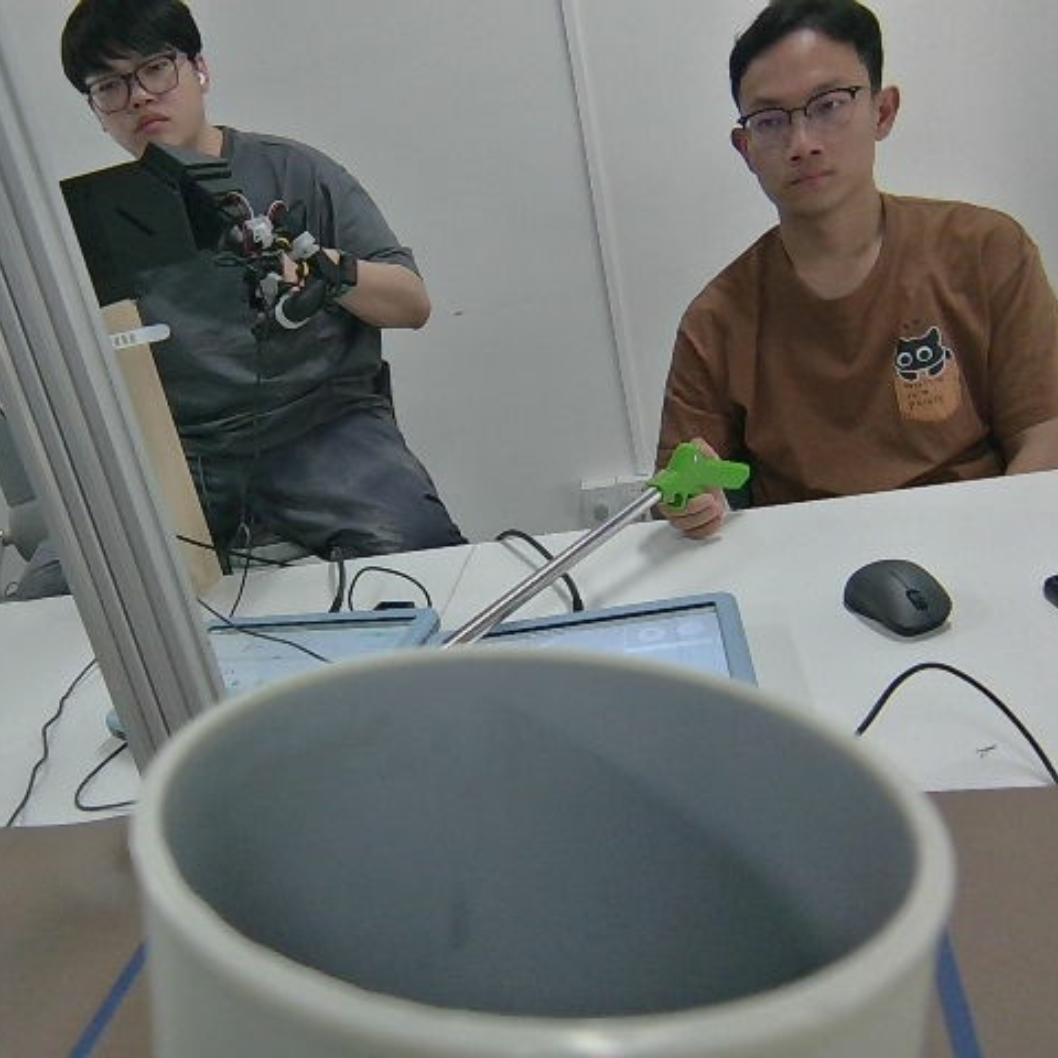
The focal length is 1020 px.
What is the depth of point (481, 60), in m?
2.21
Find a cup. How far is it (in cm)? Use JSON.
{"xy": [472, 849], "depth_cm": 14.9}
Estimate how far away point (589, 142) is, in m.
2.22
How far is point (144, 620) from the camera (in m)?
0.58
